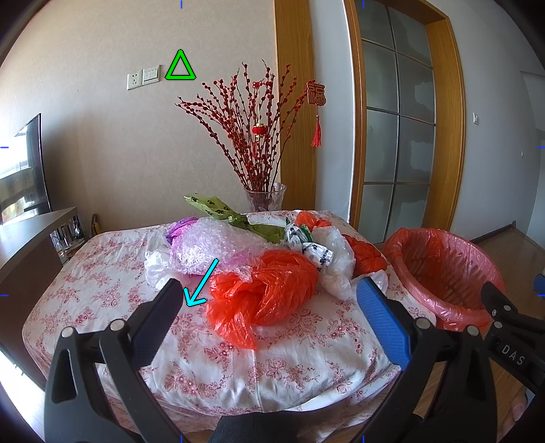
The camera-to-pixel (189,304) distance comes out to 26.6 cm.
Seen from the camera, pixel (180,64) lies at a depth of 64.8 cm.
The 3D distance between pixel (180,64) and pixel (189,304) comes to 92.5 cm.
